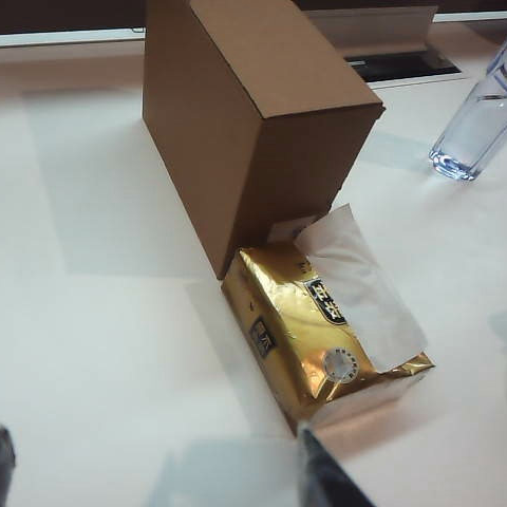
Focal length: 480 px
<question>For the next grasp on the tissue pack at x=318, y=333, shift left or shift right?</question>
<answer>right</answer>
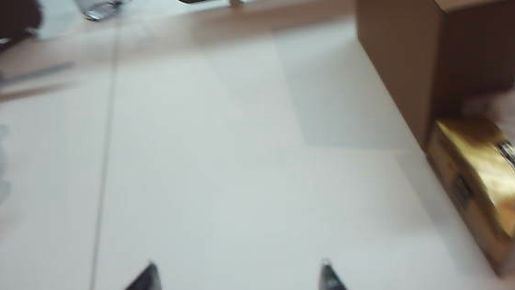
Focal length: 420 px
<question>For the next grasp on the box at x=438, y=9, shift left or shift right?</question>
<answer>right</answer>
